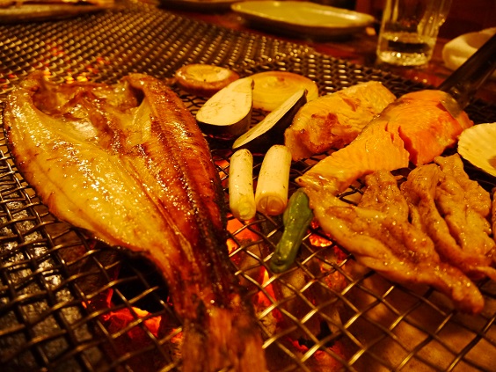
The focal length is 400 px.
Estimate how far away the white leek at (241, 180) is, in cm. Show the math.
Edges: (239, 149), (243, 221)
Physical span ≈ 4.4 cm
Span in pixels = √((243 - 239)² + (221 - 149)²) = 72 px
Distance from the camera = focal length × physical span / span in pixels = 400 × 4.4 / 72 = 24.4 cm
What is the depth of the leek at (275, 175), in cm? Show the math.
Edges: (276, 145), (269, 215)
Physical span ≈ 4.3 cm
Span in pixels = √((276 - 269)² + (215 - 145)²) = 70 px
Distance from the camera = focal length × physical span / span in pixels = 400 × 4.3 / 70 = 24.6 cm
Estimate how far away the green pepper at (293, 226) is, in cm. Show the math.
Edges: (305, 193), (274, 272)
Physical span ≈ 4.4 cm
Span in pixels = √((305 - 274)² + (272 - 193)²) = 85 px
Distance from the camera = focal length × physical span / span in pixels = 400 × 4.4 / 85 = 20.7 cm
